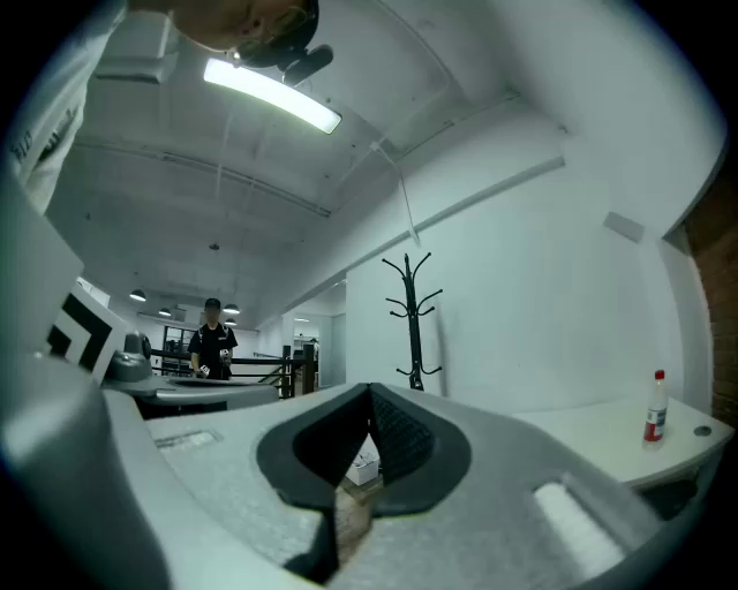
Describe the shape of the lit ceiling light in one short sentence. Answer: The light is a long, narrow strip that looks slightly curved.
Give the depth of the coat stand at (413, 318) relative to the camera. Give it in meters. Answer: Approximately 0.99 meters
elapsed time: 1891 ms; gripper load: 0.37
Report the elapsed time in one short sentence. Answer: The elapsed time is 1891 ms.
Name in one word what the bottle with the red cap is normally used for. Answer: Drinking
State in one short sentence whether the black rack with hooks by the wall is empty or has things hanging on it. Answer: The black rack is empty.
